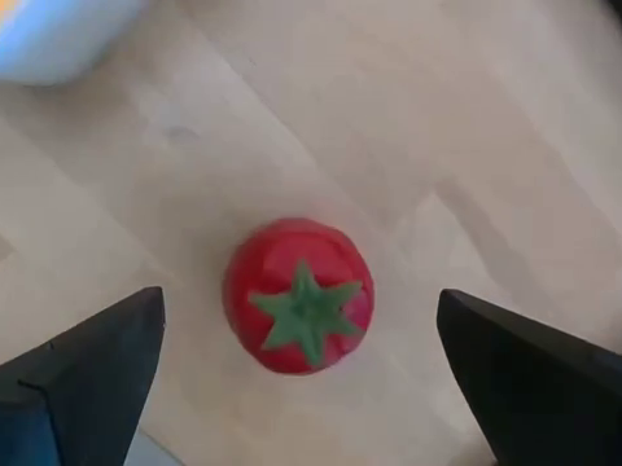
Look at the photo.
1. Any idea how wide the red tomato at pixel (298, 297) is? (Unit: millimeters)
My estimate is 62mm.
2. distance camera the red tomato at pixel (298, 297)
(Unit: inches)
Close to 6in.
